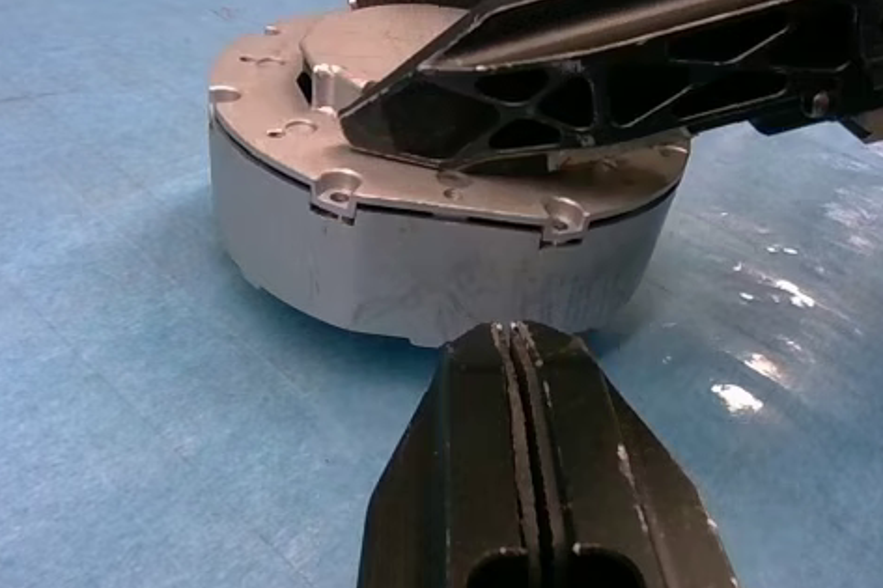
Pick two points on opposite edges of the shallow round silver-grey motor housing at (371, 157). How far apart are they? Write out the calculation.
Real span ≈ 8.3 cm
Edges: (209, 95), (646, 264)
Span in pixels = √((646 - 209)² + (264 - 95)²) = 469 px
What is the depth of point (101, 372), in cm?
12.6
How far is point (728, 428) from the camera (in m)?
0.141
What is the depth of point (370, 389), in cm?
13.3
